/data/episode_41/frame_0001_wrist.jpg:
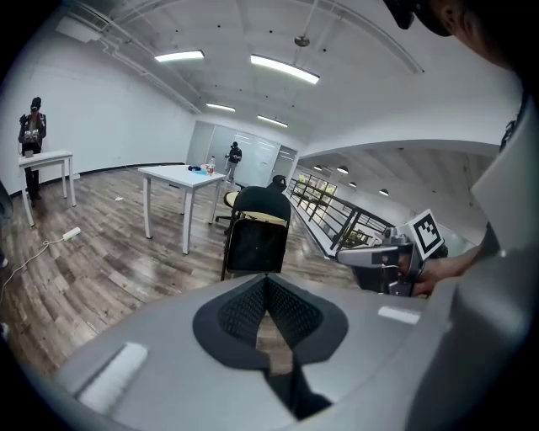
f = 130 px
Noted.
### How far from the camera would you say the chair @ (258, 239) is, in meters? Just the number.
0.90

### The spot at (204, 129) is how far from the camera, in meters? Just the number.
4.91

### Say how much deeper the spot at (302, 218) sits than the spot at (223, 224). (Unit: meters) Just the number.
1.61

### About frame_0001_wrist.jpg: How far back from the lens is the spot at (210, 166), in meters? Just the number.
1.33

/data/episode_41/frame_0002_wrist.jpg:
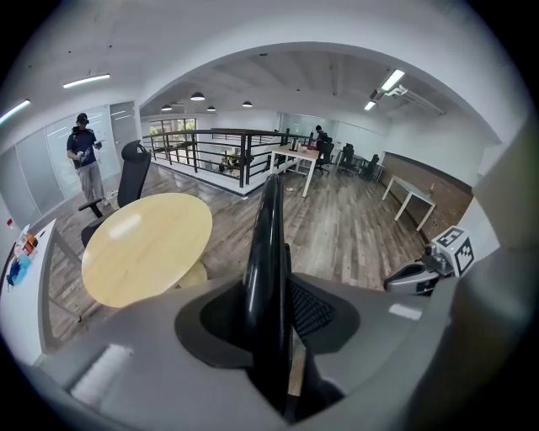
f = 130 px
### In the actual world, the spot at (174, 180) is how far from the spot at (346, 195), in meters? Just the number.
3.95

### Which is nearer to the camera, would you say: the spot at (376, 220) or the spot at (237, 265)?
spot at (237, 265)

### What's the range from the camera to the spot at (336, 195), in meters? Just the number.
2.63

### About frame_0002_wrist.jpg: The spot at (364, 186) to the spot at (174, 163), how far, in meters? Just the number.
5.95

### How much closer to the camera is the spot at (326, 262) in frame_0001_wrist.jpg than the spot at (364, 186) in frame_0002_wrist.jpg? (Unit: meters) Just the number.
1.71

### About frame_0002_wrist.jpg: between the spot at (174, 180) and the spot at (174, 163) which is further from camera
spot at (174, 163)

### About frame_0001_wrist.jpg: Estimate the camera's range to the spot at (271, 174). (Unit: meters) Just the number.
5.85

